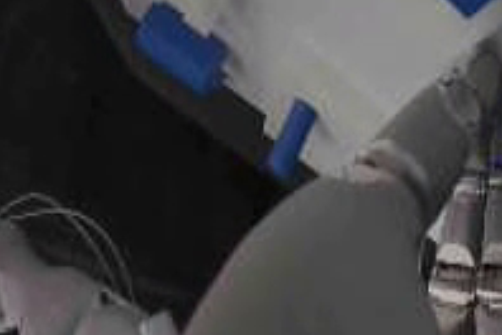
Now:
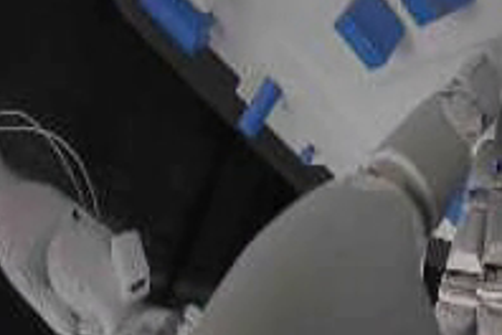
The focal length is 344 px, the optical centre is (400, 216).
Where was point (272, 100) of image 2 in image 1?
[305, 127]
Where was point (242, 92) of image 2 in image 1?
[269, 129]
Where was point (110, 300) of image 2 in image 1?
out of view
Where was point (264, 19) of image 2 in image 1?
[284, 21]
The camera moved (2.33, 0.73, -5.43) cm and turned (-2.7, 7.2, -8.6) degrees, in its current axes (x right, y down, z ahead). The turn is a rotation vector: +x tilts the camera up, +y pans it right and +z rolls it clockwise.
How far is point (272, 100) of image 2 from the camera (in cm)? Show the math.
Same point in image 1: (305, 127)
Lens distortion: too large to triangulate
Depth by eye ≈ 23.9 cm
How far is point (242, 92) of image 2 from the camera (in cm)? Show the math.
Same point in image 1: (269, 129)
Lens distortion: too large to triangulate
Depth by eye ≈ 32.8 cm
